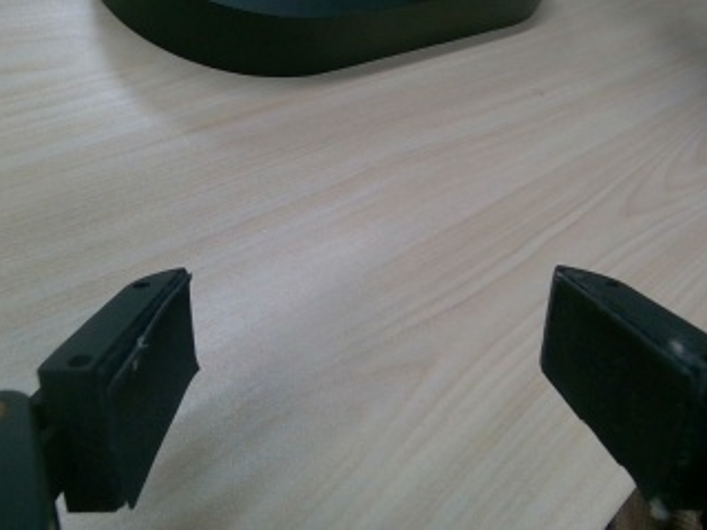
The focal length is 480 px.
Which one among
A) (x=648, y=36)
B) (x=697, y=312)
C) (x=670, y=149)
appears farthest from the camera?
(x=648, y=36)

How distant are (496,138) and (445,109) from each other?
0.092 feet

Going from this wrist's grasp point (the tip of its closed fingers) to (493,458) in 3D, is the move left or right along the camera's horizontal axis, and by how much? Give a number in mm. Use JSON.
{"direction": "right", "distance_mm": 41}

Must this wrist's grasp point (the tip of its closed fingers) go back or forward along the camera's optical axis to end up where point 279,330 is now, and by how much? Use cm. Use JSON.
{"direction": "forward", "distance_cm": 3.7}

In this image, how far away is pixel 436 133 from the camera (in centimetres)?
22.3

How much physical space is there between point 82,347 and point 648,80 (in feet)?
1.167

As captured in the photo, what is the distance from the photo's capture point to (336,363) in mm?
152

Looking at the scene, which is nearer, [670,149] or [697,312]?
[697,312]

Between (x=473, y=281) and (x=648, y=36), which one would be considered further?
(x=648, y=36)

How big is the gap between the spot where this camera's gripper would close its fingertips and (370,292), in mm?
55

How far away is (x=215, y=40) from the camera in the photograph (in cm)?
18.9

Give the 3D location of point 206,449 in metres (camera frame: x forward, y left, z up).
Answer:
(0.128, 0.040, -0.050)

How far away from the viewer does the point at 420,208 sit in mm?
196

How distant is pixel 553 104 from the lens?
264mm

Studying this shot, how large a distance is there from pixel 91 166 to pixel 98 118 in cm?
2.3

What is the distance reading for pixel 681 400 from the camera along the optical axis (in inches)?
2.68

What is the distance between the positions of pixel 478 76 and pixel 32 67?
0.207 metres

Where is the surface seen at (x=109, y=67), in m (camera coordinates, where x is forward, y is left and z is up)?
(0.183, 0.097, 0.079)

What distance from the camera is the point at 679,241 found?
0.235m

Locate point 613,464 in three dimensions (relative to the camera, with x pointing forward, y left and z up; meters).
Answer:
(0.162, -0.085, -0.066)

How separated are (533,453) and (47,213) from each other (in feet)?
0.568

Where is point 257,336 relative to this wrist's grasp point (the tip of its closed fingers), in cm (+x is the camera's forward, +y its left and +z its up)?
(3.4, 3.2, -1.5)

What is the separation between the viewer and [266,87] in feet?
0.672

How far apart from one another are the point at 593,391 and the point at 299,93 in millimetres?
169

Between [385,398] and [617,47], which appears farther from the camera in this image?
[617,47]

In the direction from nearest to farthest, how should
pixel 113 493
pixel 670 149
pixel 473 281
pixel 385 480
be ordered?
pixel 113 493 < pixel 385 480 < pixel 473 281 < pixel 670 149

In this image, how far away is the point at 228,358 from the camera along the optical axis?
142 millimetres
